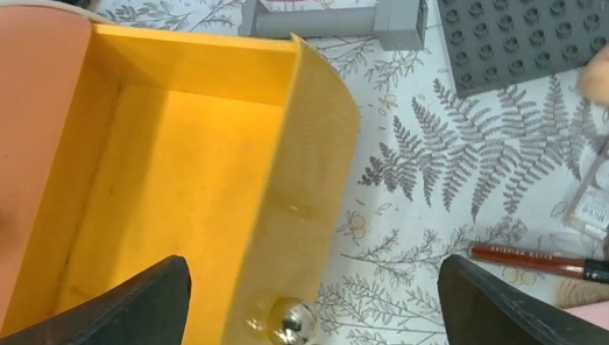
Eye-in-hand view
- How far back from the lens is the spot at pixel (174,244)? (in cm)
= 27.8
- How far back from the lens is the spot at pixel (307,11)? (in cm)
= 38.3
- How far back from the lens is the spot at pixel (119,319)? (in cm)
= 9.7
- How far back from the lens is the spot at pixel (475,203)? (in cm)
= 32.4
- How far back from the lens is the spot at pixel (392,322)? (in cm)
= 32.6
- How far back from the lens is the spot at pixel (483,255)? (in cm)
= 30.7
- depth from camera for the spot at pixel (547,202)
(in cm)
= 30.8
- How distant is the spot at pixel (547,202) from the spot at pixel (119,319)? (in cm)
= 28.2
